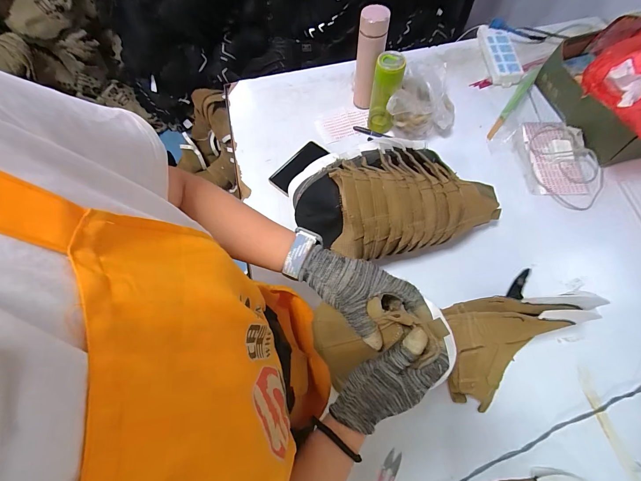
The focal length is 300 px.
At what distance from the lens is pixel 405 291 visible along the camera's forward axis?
1.153 feet

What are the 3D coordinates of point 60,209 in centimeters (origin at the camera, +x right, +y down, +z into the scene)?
(-14.5, -1.7, 16.6)

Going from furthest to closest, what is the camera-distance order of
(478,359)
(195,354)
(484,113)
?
1. (484,113)
2. (478,359)
3. (195,354)

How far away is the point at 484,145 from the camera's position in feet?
2.598

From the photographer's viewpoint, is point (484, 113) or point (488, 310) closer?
point (488, 310)

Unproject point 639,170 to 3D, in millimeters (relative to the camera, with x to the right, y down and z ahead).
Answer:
(802, -175, 748)

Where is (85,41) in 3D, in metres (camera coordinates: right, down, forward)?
(-1.231, -1.040, 1.558)

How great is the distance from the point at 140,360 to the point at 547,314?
54.0 centimetres

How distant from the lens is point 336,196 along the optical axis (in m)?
0.613

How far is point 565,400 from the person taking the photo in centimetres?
54.4

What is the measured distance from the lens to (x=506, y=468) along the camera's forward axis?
0.502 meters

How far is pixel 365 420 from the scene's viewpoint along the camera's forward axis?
33.2 cm

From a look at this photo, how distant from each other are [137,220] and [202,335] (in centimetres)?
9.5

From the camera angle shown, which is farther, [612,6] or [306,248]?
[612,6]

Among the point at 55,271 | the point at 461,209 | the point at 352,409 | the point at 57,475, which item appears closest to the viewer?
the point at 57,475

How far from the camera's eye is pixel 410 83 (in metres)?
0.788

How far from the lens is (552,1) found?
45.39 inches

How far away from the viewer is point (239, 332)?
25.4 centimetres

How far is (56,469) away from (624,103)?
3.371 ft

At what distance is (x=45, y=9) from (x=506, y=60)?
6.703 feet

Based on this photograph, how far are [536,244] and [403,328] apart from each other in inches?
20.01

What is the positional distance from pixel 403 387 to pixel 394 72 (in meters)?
0.627

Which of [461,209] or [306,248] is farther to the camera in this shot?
[461,209]
